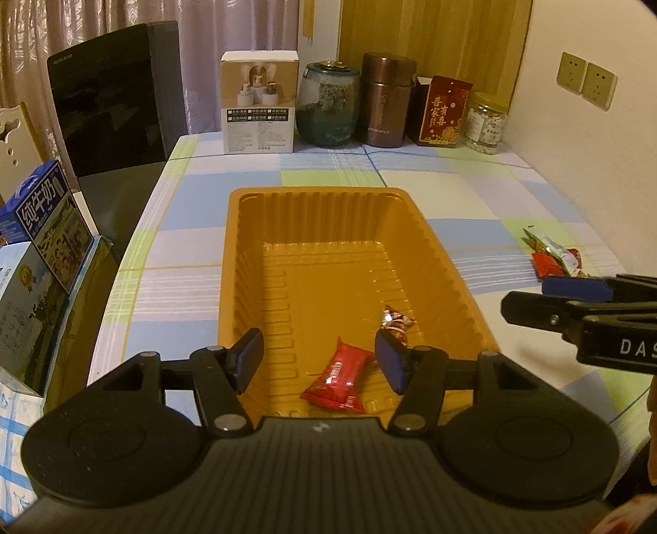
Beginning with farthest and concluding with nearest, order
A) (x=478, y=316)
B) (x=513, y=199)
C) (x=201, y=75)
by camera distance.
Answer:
(x=201, y=75)
(x=513, y=199)
(x=478, y=316)

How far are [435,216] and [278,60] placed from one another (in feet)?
1.176

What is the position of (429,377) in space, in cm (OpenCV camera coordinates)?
(3.2, 3.4, 8.1)

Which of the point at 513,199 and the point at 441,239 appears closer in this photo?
the point at 441,239

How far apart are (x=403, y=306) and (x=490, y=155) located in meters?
0.558

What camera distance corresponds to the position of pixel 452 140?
0.627 meters

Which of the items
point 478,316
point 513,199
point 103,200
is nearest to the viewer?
point 478,316

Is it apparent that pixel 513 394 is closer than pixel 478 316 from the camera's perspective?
Yes

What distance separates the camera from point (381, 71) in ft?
1.650

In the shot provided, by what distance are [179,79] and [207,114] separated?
64.4 cm

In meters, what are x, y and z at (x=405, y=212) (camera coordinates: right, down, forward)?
(0.101, -0.056, 0.350)

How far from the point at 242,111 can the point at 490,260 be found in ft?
1.526

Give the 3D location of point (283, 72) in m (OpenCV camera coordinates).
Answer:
(-0.061, -0.312, 0.442)

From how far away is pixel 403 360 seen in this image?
0.340 feet

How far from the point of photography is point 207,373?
8.3 centimetres

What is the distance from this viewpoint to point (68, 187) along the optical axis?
59.6cm

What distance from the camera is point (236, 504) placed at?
37 mm

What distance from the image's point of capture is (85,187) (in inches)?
26.97

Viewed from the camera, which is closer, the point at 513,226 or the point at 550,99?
the point at 513,226

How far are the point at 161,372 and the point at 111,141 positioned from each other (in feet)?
2.642

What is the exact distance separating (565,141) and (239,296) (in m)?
0.765

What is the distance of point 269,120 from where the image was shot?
19.78 inches

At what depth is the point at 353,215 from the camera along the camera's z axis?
1.208ft
